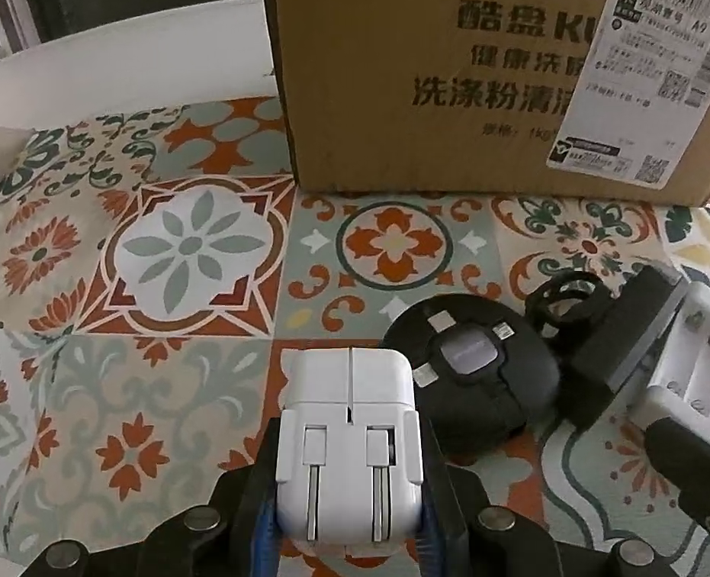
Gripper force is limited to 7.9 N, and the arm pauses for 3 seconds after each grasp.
Input: how far is the white plug adapter at (x=350, y=436) from the spot at (x=168, y=287) in real life
In centimeters, please. Answer in JSON.
Output: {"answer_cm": 13.4}
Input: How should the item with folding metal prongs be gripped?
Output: By its sides, without bending the prongs
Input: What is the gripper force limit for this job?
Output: 7.9 N
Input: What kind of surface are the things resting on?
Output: A surface with a colourful floral tile pattern
Input: Can you tell me which is farther away, the white plug adapter at (x=350, y=436) or the spot at (x=31, y=524)? Answer in JSON.
Output: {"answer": "spot at (x=31, y=524)"}
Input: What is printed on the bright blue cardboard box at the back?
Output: The box is brown, with Chinese text printed on it
Input: In terms of distance to the camera, which is greater: the spot at (x=663, y=254) or the spot at (x=688, y=13)? Answer in JSON.
Output: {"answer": "spot at (x=663, y=254)"}
